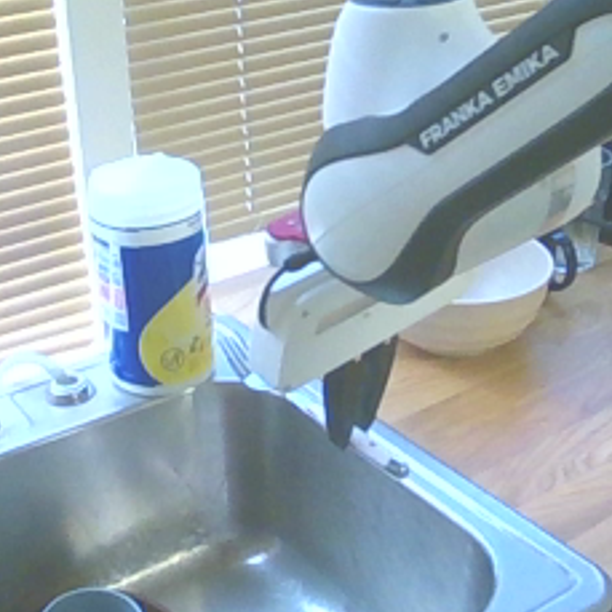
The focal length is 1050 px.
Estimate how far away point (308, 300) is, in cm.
67.5
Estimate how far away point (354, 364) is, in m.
0.754
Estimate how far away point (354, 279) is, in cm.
54.9
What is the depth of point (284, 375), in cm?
69.2
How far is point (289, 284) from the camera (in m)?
0.678
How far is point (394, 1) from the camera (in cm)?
62.7
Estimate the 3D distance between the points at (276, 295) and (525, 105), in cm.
25.3
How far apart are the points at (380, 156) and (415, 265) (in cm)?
5.7
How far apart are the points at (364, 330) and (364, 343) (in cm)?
1.2
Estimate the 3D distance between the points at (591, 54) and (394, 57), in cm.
18.4
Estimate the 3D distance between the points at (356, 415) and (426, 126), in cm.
34.4
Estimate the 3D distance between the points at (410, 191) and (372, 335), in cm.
24.7
